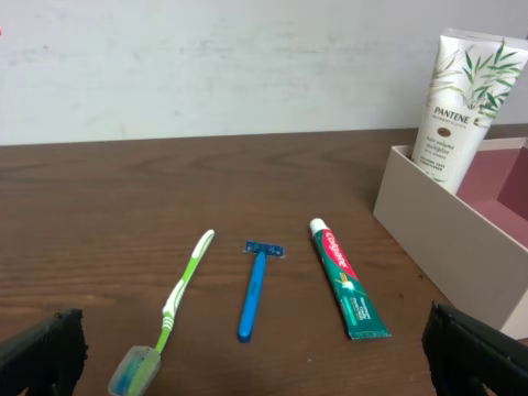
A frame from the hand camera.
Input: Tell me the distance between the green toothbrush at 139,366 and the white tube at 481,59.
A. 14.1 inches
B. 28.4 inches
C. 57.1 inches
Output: A.
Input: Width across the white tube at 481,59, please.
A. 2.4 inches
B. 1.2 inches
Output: A.
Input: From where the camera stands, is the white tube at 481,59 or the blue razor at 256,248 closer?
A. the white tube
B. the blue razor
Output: A.
